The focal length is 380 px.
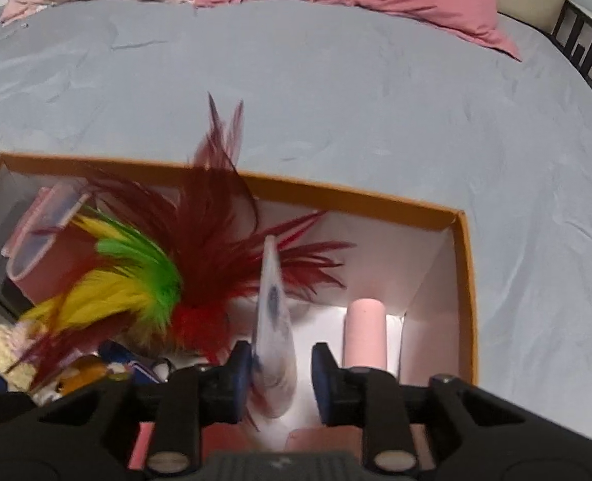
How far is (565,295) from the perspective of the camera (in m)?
0.30

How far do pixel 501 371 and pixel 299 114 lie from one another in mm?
333

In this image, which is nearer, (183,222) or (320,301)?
(183,222)

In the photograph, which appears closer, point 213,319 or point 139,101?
point 213,319

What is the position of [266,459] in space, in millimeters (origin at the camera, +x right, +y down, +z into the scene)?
(-5, 35, 55)

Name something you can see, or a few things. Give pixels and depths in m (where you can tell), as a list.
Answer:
- orange-rimmed box (468,273): 0.162 m
- pink cylinder (366,330): 0.240 m
- white tube (271,319)

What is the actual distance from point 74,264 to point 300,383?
15.5 centimetres

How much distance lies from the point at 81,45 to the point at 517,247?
2.372ft

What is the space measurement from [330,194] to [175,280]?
0.293ft

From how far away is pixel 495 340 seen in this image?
269 millimetres

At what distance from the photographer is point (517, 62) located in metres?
0.62

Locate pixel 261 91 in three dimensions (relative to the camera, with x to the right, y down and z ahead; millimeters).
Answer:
(-41, -182, 448)

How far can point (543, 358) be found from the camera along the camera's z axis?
0.855 feet

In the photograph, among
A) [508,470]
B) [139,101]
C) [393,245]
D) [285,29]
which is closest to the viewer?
[508,470]

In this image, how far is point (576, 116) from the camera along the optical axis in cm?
52.9

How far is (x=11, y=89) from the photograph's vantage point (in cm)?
46.2

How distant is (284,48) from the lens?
0.53 metres

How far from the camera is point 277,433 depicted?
21.8cm
